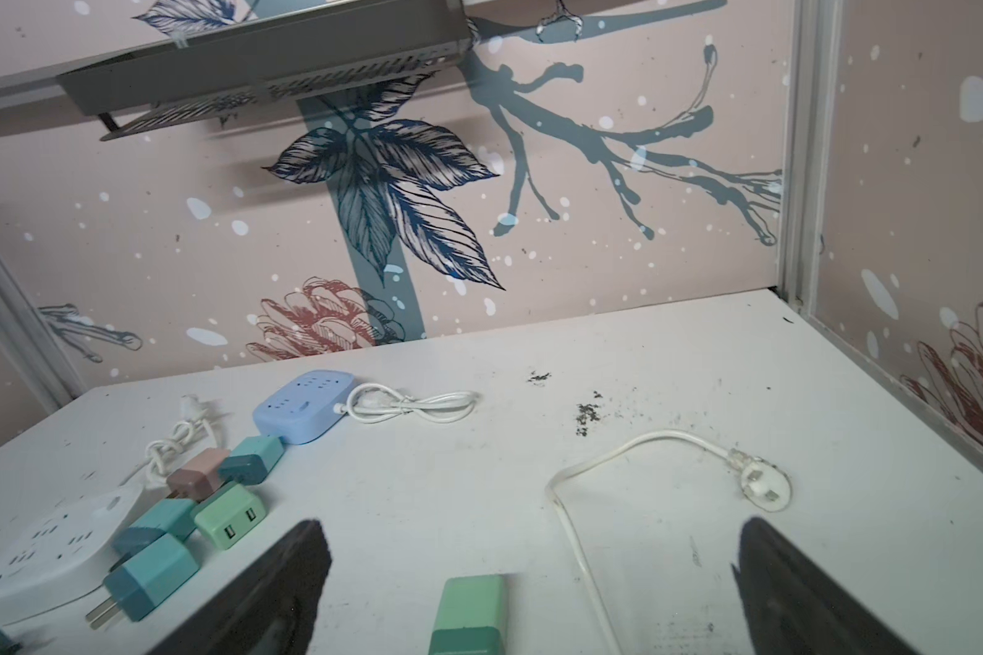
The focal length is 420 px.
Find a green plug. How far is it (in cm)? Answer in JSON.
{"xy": [466, 626], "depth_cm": 24.8}
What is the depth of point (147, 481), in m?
0.46
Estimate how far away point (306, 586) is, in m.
0.09
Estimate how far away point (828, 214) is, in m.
0.54
